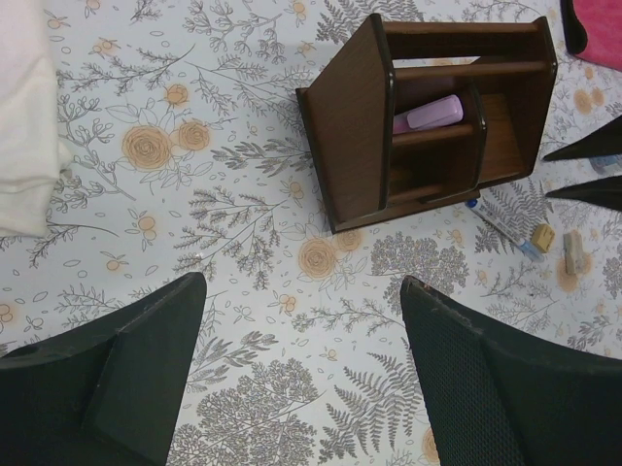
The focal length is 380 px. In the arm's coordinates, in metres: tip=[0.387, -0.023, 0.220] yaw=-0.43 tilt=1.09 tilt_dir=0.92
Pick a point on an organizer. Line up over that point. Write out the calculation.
Organizer: at (379, 175)
Going straight down, the gripper lands at: (214, 292)
Error right in the picture ≈ 0.101 m
Error up in the picture ≈ 0.087 m
Picture right, in the arm's axes = (cos(yaw), sin(yaw)) = (cos(-0.43), sin(-0.43)) = (0.909, -0.417)
Picture up, in the arm's axes = (-sin(yaw), cos(yaw)) = (0.417, 0.909)
Move = error right × picture right + error up × picture up = 0.101 × (0.909, -0.417) + 0.087 × (0.417, 0.909) = (0.128, 0.037) m
Target = tip + move = (0.387, -0.023) + (0.128, 0.037) = (0.515, 0.014) m
Length of the move = √(0.128² + 0.037²) = 0.133 m
Lined up before moving (within 0.02 m)? 0.133 ≥ 0.02, so no
